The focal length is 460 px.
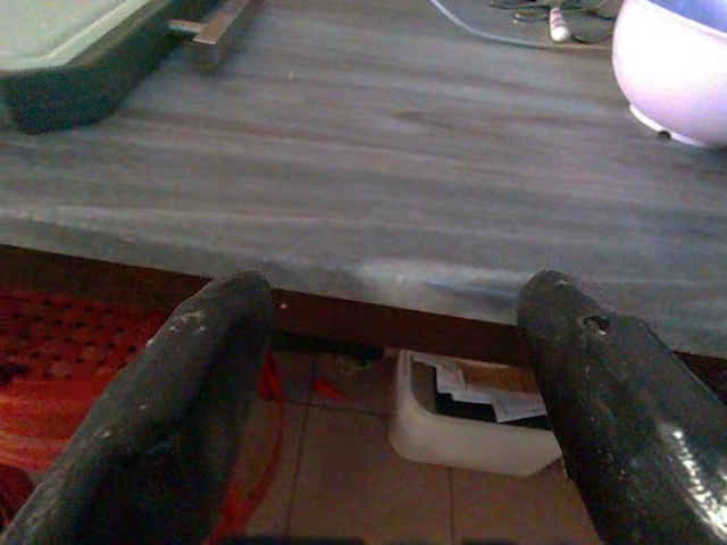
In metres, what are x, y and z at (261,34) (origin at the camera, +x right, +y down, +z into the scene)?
(-0.060, -0.137, 0.262)

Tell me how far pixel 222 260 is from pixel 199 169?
0.045 m

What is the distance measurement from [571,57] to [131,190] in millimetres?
320

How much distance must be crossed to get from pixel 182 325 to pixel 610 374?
65 mm

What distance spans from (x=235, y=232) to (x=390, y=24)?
23.8 centimetres

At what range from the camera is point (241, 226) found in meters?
0.153

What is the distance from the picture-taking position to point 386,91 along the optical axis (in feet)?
0.794

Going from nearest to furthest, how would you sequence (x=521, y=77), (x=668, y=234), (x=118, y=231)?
(x=118, y=231), (x=668, y=234), (x=521, y=77)

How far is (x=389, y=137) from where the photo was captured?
0.209 m

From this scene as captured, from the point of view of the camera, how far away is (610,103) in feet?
0.917

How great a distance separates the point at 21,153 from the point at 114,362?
27.9cm

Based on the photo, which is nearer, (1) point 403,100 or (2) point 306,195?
(2) point 306,195

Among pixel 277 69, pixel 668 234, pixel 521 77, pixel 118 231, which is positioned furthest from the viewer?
pixel 521 77

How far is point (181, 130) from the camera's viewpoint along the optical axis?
7.22 inches

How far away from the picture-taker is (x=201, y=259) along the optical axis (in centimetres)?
14.5

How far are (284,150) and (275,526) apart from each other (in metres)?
0.706

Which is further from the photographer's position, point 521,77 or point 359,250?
point 521,77

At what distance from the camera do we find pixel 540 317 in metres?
0.090

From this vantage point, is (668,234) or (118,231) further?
(668,234)

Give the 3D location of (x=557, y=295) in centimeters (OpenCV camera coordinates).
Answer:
(3.6, 0.4, 8.8)

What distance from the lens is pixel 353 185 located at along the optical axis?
179mm

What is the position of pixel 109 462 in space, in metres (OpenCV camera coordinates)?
(-0.031, 0.023, 0.054)

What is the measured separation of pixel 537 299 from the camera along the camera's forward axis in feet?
0.304
